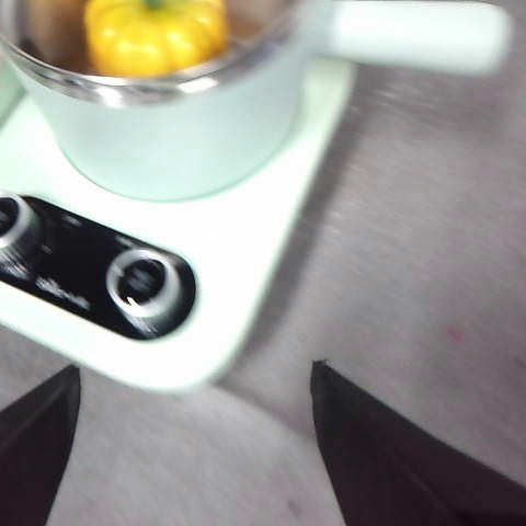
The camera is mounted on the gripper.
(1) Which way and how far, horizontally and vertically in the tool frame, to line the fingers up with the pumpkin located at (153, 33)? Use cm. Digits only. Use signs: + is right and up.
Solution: (-2.1, 8.9)
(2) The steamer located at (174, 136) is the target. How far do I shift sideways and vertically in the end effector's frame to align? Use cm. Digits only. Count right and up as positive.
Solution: (-0.9, 4.4)
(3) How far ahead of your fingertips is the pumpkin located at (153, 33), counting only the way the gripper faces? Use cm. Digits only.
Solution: 17.9
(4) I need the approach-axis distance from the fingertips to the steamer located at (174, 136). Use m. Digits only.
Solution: 0.123
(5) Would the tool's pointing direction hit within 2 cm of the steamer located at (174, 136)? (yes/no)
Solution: No
